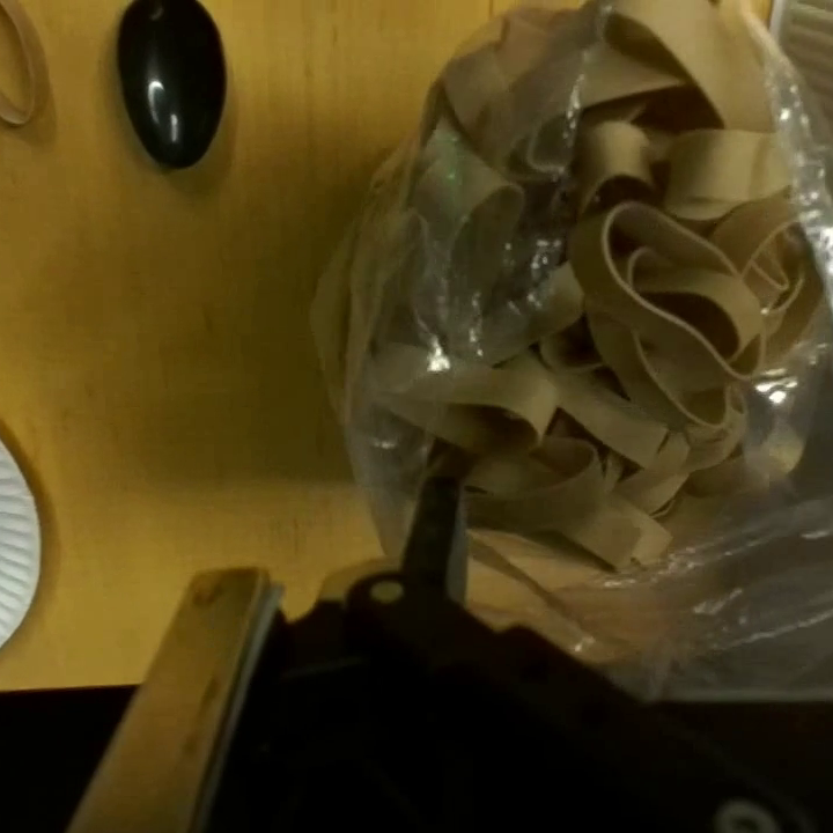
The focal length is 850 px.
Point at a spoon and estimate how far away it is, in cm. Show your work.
Position in the image: (172, 83)
Edges: (120, 85), (226, 85)
Size in the image = 226 - 120 = 106 px
Real size ≈ 3.4 cm
Distance = focal length × real size / size in the image = 850 × 3.4 / 106 = 27.3 cm
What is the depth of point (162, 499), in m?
0.38
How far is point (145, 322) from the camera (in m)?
0.34
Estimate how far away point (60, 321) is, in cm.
33.4
